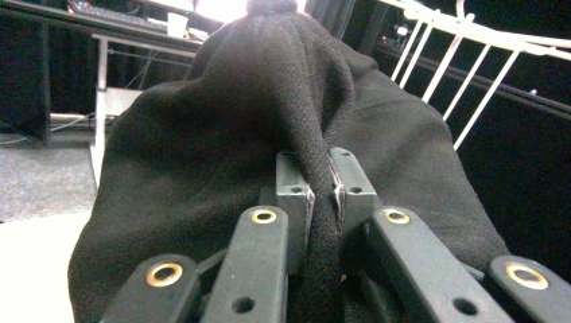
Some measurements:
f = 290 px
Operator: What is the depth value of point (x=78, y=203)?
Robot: 1.253 metres
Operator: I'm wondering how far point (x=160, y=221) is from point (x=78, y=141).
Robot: 1.907 metres
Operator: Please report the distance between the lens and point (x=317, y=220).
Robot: 0.083 metres
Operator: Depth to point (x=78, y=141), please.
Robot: 1.647 metres
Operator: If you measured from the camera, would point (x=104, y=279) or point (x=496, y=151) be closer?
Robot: point (x=104, y=279)
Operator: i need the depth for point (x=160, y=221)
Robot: 0.111 metres
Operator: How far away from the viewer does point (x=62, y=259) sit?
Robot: 0.377 metres
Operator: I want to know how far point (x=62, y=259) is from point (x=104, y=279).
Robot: 0.368 metres
